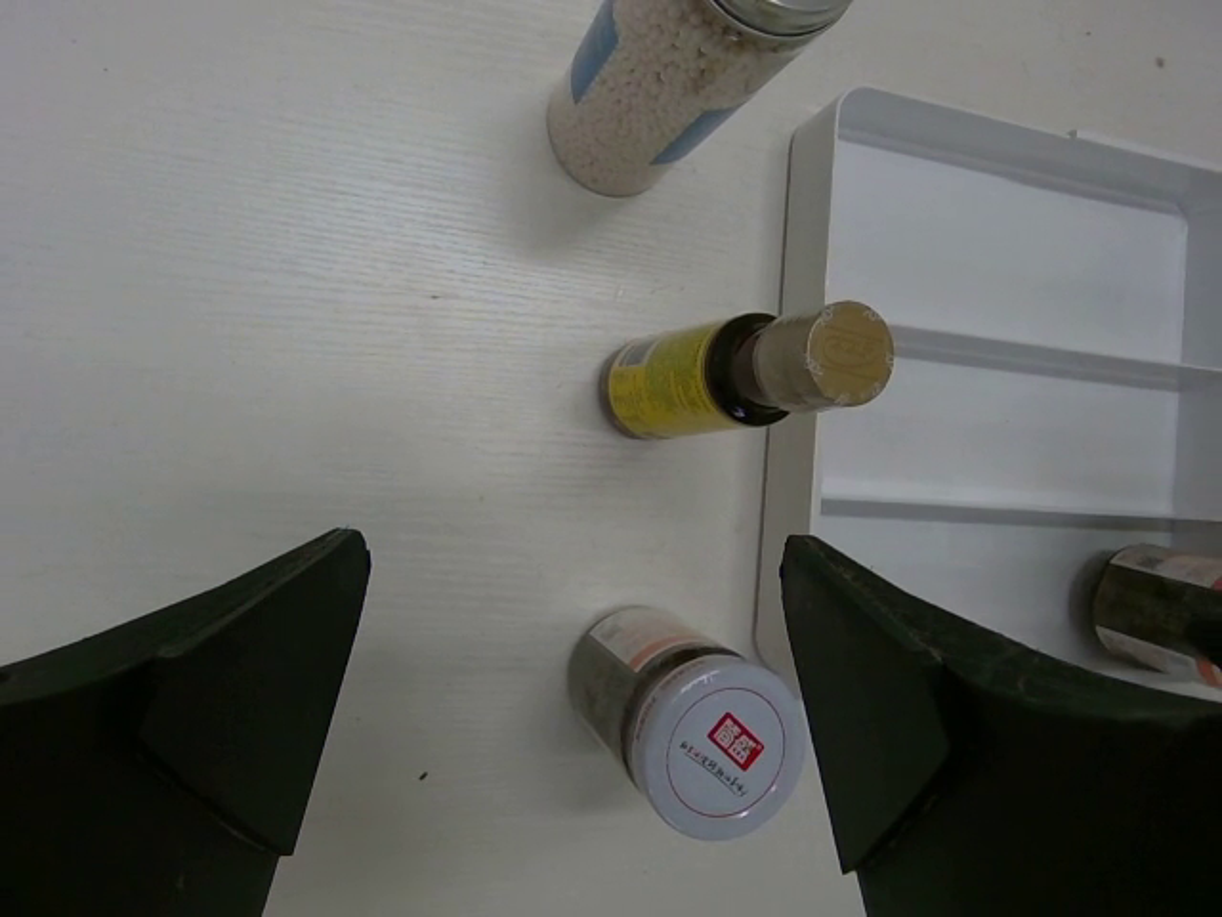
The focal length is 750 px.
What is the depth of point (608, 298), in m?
0.332
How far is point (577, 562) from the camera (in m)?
0.330
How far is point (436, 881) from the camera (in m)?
0.316
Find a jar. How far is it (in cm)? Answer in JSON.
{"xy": [701, 726], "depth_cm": 24.6}
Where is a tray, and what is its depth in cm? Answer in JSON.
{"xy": [1041, 268], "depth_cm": 39.9}
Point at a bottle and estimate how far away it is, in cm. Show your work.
Location: (749, 371)
Opposite edges: (735, 318), (759, 426)
Size in pixels = √((759 − 735)² + (426 − 318)²) = 111 px
True size ≈ 3.5 cm
Distance = focal length × true size / size in pixels = 750 × 3.5 / 111 = 23.6 cm
